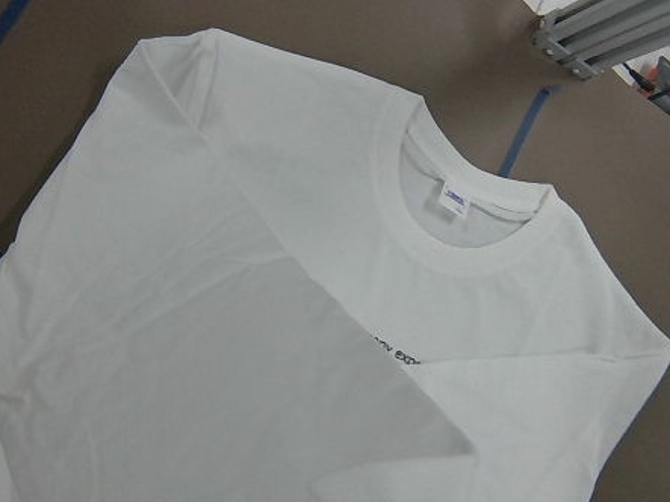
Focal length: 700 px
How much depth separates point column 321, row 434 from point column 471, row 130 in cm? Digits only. 35.3
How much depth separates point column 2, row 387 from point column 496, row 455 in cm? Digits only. 22.0
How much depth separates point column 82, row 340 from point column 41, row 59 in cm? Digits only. 10.2
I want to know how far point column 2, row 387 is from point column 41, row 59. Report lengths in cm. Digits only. 23.4
